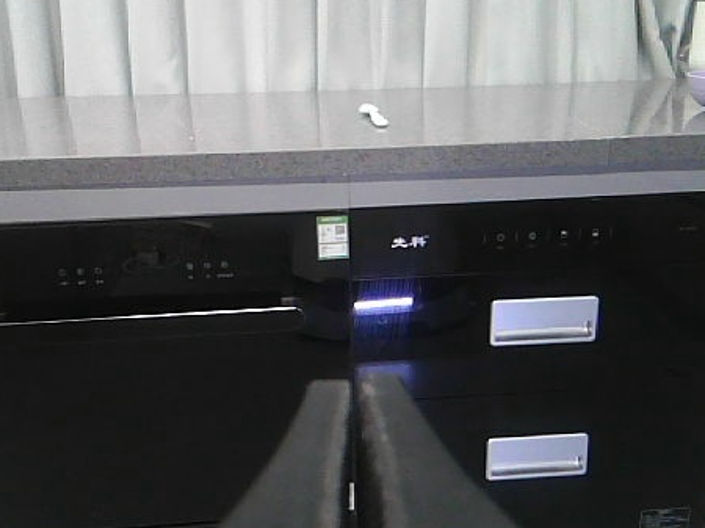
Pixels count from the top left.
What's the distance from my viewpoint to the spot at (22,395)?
I'd say 114.4 centimeters.

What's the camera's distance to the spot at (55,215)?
106.7 centimeters.

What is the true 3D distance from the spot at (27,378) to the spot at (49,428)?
approx 8.7 centimeters

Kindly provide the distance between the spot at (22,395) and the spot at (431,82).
The distance is about 101.5 centimeters.

